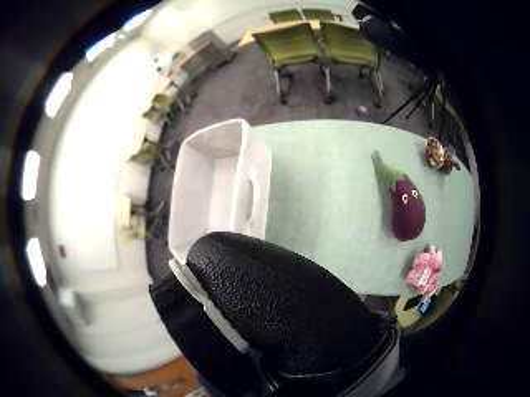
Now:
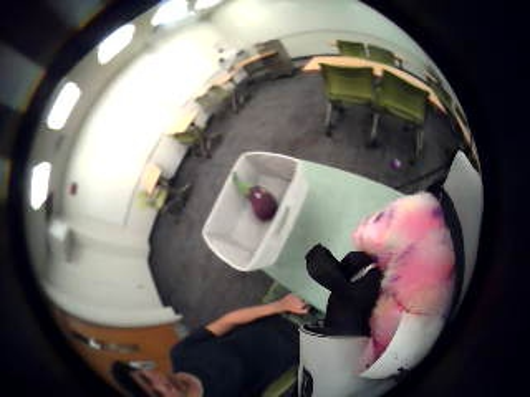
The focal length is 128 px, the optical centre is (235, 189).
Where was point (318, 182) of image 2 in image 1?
[282, 141]
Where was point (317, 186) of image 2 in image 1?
[281, 146]
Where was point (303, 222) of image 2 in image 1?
[281, 194]
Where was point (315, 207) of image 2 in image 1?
[289, 172]
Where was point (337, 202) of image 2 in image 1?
[312, 157]
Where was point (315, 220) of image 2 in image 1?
[294, 187]
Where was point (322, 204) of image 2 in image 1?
[295, 165]
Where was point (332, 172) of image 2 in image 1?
[293, 126]
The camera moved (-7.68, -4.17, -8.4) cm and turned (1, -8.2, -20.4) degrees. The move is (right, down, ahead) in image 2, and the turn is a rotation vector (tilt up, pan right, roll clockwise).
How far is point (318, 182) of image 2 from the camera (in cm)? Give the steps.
Match in image 1: (282, 141)
Lens distortion: too large to triangulate
Depth ≈ 41.2 cm
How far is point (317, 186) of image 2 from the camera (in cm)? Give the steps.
Match in image 1: (281, 146)
Lens distortion: too large to triangulate
Depth ≈ 41.2 cm
